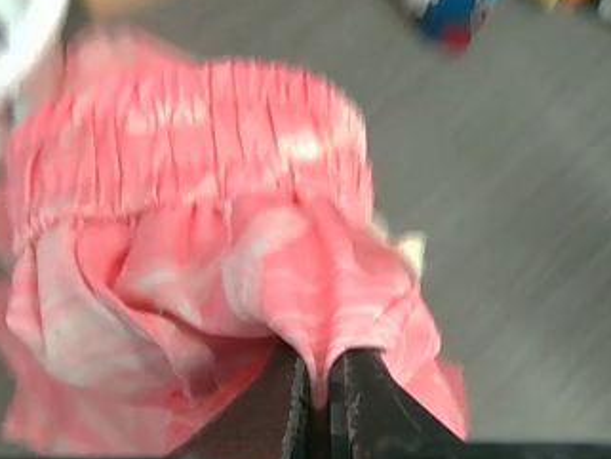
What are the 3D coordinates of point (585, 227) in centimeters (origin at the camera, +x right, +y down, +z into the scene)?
(18.7, -0.1, 49.0)

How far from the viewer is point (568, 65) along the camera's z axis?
1.671ft

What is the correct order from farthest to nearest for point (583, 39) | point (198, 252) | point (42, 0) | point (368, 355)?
1. point (583, 39)
2. point (42, 0)
3. point (198, 252)
4. point (368, 355)

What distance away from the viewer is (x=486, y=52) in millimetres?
501

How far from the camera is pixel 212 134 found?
0.159 m

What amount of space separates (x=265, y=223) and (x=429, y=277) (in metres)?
0.339

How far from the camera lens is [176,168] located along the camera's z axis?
15.5cm

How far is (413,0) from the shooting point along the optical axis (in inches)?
18.63

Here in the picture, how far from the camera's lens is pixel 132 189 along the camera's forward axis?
154mm

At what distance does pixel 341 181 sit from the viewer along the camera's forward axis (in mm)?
158

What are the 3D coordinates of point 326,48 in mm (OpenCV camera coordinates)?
(14, -116, 483)

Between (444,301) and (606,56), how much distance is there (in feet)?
0.702

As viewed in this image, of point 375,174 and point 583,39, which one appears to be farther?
point 583,39

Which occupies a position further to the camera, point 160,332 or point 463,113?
point 463,113

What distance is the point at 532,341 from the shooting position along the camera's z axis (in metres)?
0.471

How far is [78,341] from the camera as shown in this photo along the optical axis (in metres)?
0.148

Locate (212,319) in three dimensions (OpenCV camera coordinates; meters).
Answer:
(-0.017, 0.016, 0.135)

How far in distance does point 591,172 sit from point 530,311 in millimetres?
107

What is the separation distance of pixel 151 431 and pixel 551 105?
42.1 centimetres

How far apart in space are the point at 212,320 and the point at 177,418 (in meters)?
0.025

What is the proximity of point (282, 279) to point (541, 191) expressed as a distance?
395 millimetres

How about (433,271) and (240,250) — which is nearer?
(240,250)

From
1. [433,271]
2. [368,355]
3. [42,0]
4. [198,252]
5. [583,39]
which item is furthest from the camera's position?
[583,39]
